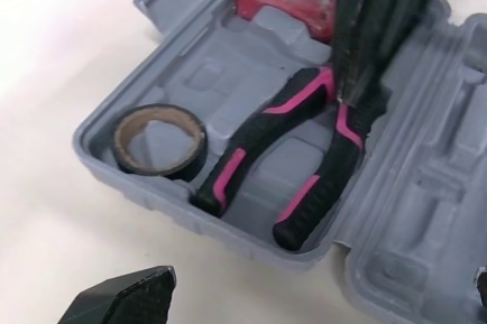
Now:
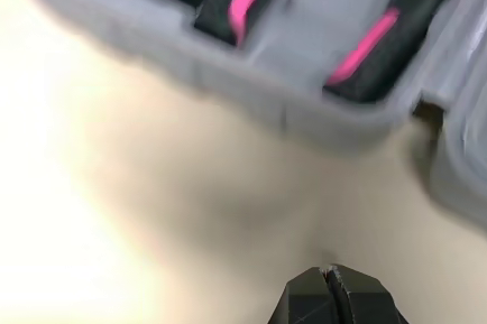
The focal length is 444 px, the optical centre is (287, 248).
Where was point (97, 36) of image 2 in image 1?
[130, 198]
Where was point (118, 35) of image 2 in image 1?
[146, 201]
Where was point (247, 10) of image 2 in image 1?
[227, 184]
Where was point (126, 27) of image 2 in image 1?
[152, 199]
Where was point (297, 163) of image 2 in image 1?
[261, 281]
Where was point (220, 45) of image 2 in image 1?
[211, 208]
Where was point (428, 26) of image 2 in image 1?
[341, 191]
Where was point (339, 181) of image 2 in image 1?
[287, 292]
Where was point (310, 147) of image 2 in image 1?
[268, 270]
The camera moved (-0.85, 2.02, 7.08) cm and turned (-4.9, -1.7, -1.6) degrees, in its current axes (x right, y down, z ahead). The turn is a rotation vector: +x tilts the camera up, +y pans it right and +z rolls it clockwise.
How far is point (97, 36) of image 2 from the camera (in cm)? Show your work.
Same point in image 1: (130, 198)
Lens distortion: small
With the camera's turn undone = (130, 198) rotated by (4.9, 1.7, 1.6) degrees = (145, 156)
Parallax in y = 156 - 36 = 120 px
Pixels from centre = 156 - 248 = -92 px
Depth = (focal length * move down - pixels from centre * move ahead) / parallax = (444 * 2.02 - (-92) * 7.08) / 120 = (896.88 - (-651.36)) / 120 = 1548.24 / 120 = 12.9 cm
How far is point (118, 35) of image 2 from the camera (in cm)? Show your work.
Same point in image 1: (146, 201)
Lens distortion: small
With the camera's turn undone = (146, 201) rotated by (4.9, 1.7, 1.6) degrees = (161, 159)
Parallax in y = 159 - 35 = 124 px
Pixels from centre = 159 - 248 = -89 px
Depth = (focal length * move down - pixels from centre * move ahead) / parallax = (444 * 2.02 - (-89) * 7.08) / 124 = (896.88 - (-630.12)) / 124 = 1527 / 124 = 12.3 cm
